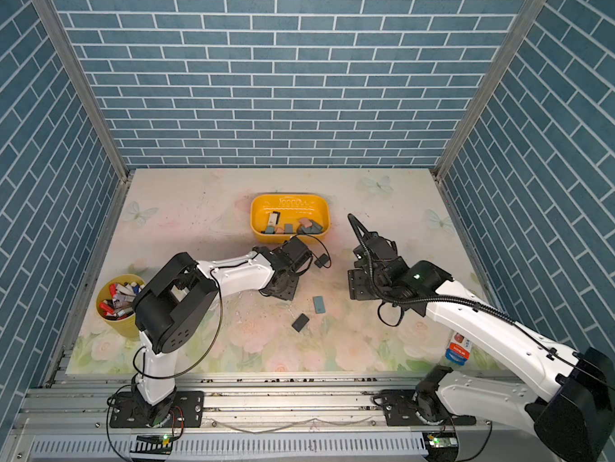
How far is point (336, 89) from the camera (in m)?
1.008
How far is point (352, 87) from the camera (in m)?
1.008
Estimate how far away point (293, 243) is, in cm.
76.7
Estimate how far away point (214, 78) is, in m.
0.981
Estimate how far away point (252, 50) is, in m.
0.918
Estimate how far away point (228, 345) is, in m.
0.846
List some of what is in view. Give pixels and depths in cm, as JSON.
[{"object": "yellow plastic storage box", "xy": [293, 207], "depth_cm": 112.4}, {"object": "teal eraser", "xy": [319, 308], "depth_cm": 90.1}, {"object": "black eraser", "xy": [302, 320], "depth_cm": 88.3}, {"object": "black eraser", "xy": [324, 258], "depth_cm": 99.3}, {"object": "yellow cup of pens", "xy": [116, 305], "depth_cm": 78.1}]
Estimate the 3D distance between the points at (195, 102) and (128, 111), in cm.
22.3
